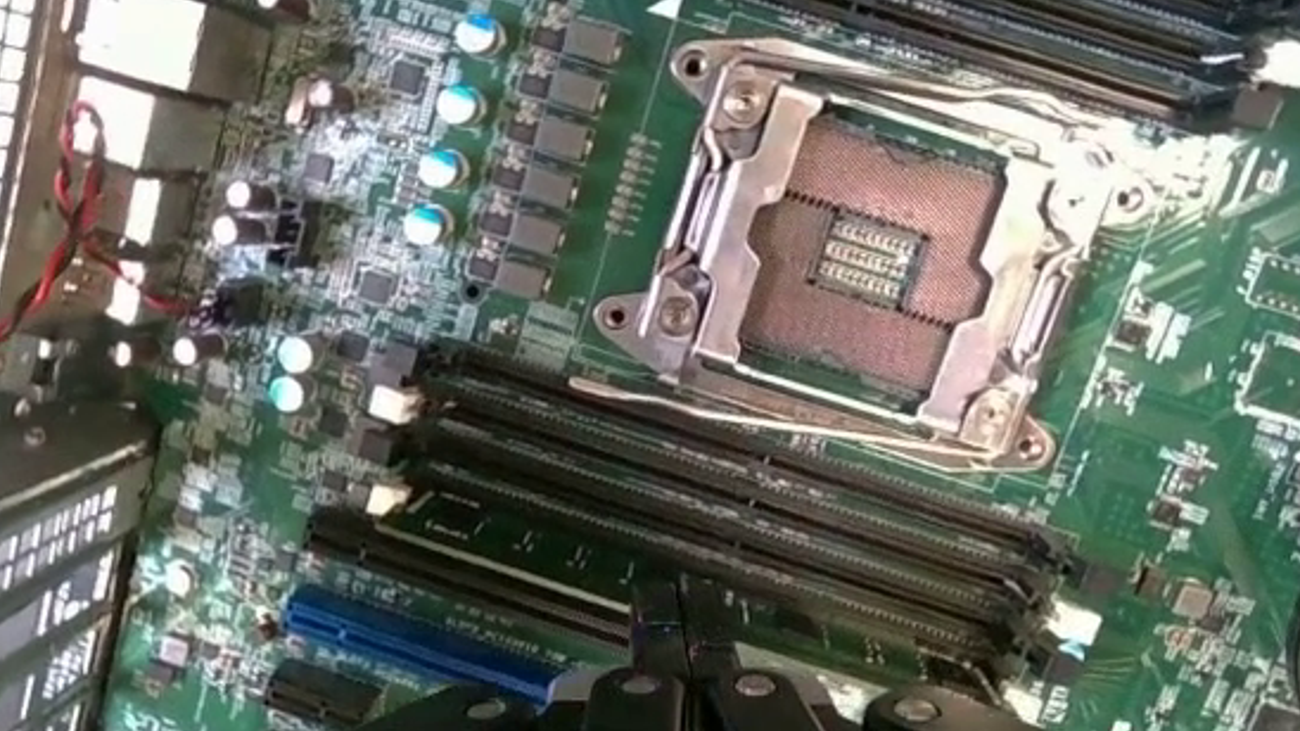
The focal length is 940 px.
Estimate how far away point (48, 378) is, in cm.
19.6
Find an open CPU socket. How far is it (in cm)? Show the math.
Location: (862, 255)
Endpoints: (821, 432), (927, 84)
Size in the image = sqrt((927 - 821)**2 + (432 - 84)**2) = 364 px
Real size ~ 7.6 cm
Depth = focal length * real size / size in the image = 940 * 7.6 / 364 = 19.6 cm
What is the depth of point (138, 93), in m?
0.181
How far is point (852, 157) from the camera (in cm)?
19.4
